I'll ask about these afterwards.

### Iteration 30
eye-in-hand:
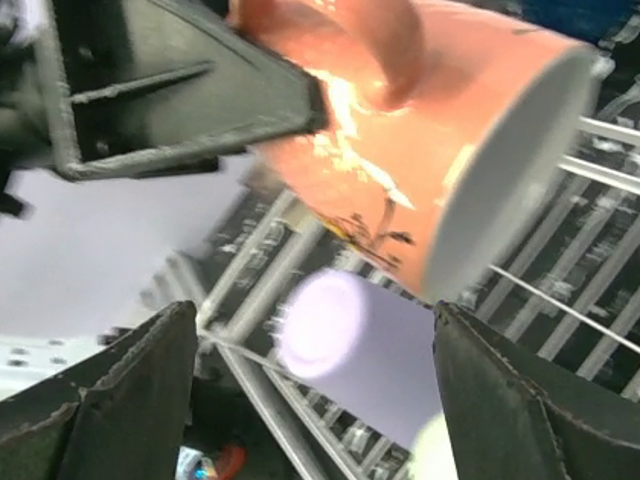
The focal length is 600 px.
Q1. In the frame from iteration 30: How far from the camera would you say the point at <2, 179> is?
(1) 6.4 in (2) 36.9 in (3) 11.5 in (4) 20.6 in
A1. (3) 11.5 in


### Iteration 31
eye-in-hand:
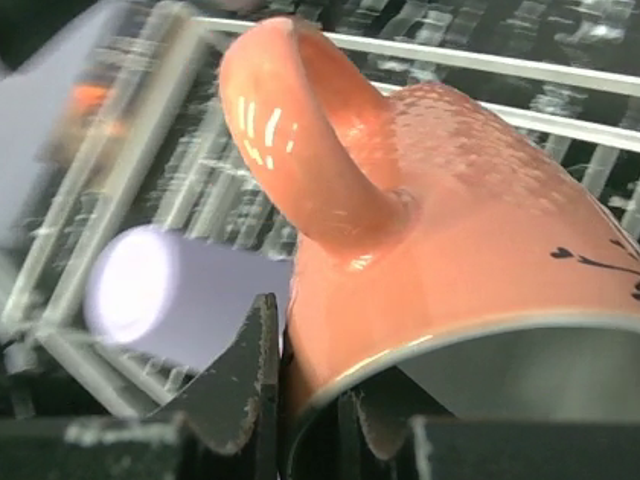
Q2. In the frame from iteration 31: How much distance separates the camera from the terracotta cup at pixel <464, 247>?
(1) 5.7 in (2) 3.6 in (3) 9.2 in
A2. (2) 3.6 in

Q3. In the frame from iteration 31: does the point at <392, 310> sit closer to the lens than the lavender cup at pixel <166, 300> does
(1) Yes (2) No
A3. (1) Yes

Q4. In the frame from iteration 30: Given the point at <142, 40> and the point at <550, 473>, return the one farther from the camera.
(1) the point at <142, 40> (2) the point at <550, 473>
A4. (1) the point at <142, 40>

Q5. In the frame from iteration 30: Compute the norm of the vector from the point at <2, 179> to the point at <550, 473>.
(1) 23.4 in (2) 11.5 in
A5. (2) 11.5 in

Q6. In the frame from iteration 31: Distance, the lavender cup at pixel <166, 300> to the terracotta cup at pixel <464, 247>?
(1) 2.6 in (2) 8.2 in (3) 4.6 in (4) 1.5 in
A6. (2) 8.2 in

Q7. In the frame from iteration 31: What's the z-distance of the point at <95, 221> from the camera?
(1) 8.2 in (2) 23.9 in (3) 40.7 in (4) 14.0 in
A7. (2) 23.9 in

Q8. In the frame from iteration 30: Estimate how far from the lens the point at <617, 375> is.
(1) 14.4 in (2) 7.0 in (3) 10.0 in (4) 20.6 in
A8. (1) 14.4 in

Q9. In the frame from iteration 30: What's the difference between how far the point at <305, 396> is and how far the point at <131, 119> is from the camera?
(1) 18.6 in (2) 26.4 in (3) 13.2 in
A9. (3) 13.2 in

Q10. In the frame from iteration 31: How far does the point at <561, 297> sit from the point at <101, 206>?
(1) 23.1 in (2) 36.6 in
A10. (1) 23.1 in

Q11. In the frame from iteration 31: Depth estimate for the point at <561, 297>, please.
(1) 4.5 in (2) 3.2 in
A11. (2) 3.2 in

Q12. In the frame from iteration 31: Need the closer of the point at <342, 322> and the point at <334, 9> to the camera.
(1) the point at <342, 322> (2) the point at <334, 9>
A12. (1) the point at <342, 322>

